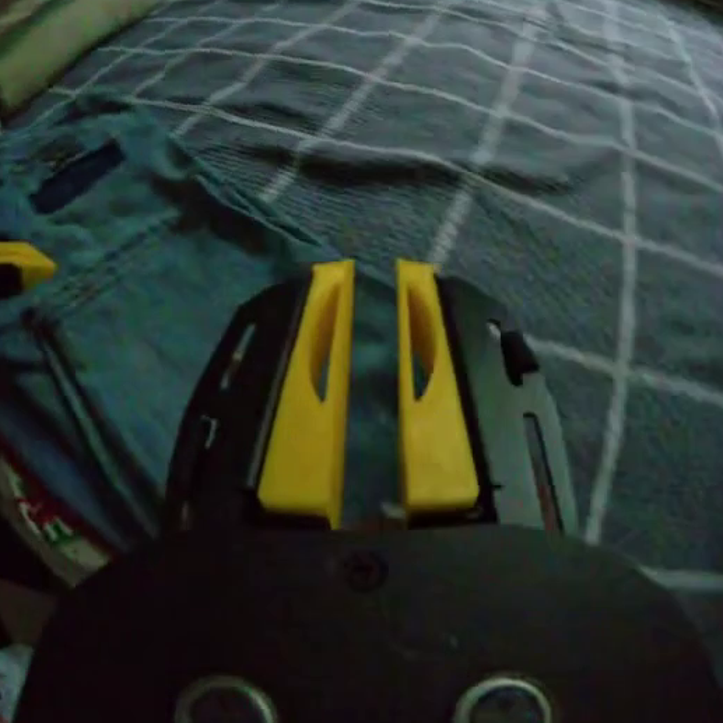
camera-to-surface at x=136, y=417 distance ... 0.263 m
camera-nearest of the surface at x=588, y=104 and the surface at x=576, y=369 ... the surface at x=576, y=369
the surface at x=585, y=126 vs the surface at x=581, y=395 nearer camera ... the surface at x=581, y=395
the surface at x=480, y=278 camera depth ... 0.336 m
the surface at x=248, y=0 z-depth ... 0.654 m
